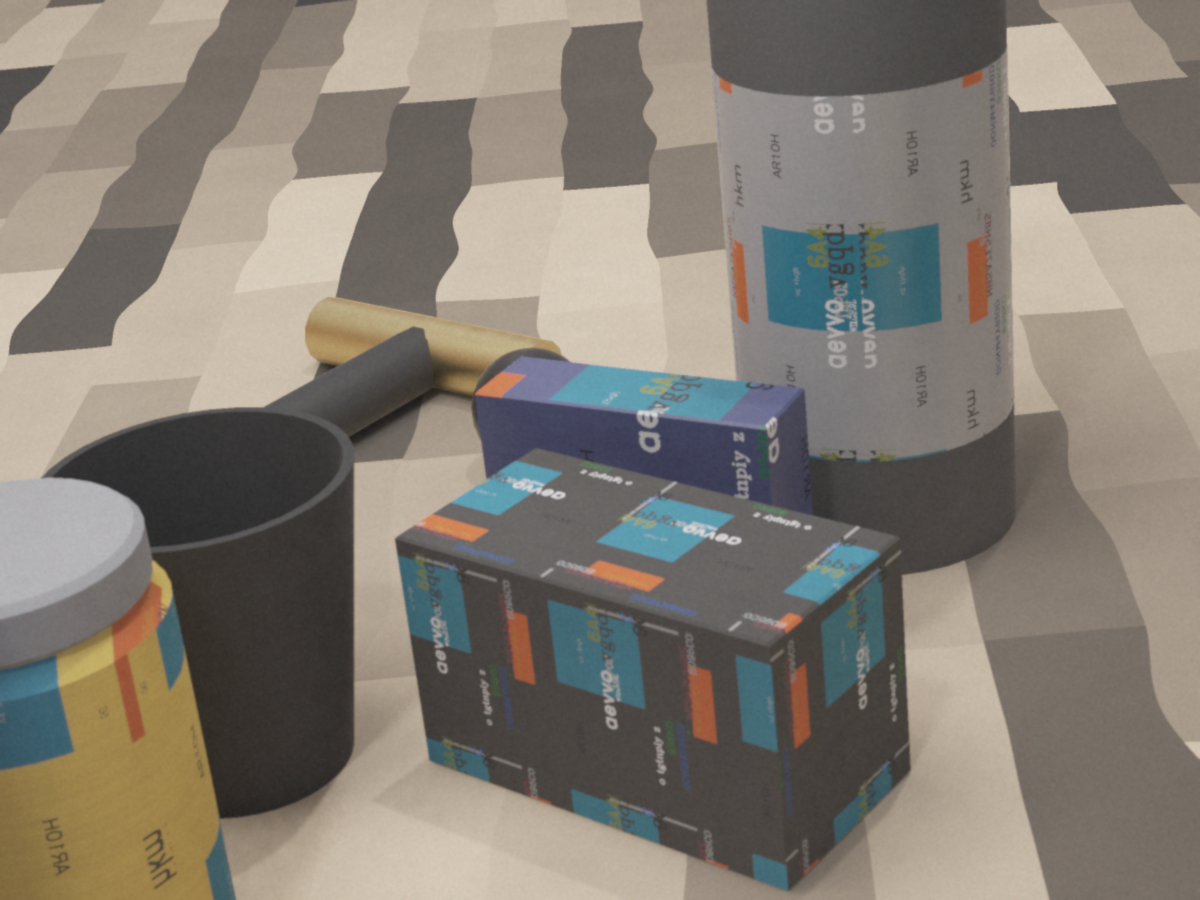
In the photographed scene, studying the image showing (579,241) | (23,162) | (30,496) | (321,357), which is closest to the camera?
(30,496)

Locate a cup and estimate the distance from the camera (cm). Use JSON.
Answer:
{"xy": [251, 584], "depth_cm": 56.4}

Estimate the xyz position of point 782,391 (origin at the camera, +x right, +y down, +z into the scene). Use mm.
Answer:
(53, -17, 640)

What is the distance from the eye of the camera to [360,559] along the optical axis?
733 mm

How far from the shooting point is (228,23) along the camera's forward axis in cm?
142.5

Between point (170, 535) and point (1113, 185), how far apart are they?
1.704ft

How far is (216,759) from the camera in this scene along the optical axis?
1.937 feet

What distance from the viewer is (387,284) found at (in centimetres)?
96.4

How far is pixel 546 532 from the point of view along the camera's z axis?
0.580 meters

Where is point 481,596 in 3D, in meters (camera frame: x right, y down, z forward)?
(-0.031, 0.038, 0.575)

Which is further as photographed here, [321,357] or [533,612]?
[321,357]

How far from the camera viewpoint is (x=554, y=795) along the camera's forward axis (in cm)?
58.9

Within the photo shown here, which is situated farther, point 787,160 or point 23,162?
point 23,162

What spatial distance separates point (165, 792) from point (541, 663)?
11.1cm

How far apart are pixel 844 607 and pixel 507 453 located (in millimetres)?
156

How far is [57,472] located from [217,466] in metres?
0.049

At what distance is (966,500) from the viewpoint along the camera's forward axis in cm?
68.3

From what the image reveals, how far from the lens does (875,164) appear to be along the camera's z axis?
0.630 meters
